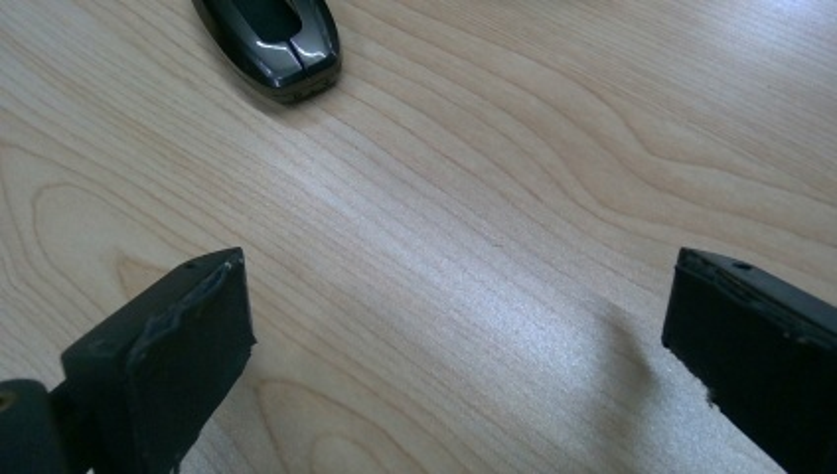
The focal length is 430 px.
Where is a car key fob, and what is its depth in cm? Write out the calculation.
Position in the image: (275, 34)
Edges: (224, 51), (340, 51)
Size in the image = 340 − 224 = 116 px
Physical size ≈ 3.9 cm
Distance from the camera = focal length × physical size / size in the image = 430 × 3.9 / 116 = 14.5 cm
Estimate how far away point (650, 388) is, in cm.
10.1
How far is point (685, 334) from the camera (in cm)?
8.1
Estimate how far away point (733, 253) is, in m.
0.12
